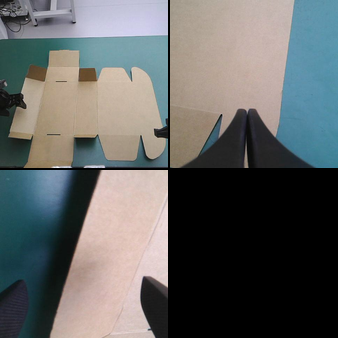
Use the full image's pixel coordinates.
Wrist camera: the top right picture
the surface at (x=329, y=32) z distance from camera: 36cm
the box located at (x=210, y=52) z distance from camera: 34cm
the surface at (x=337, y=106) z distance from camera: 32cm
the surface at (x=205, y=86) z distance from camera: 32cm
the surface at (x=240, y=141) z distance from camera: 8cm
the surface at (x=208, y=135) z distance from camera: 30cm
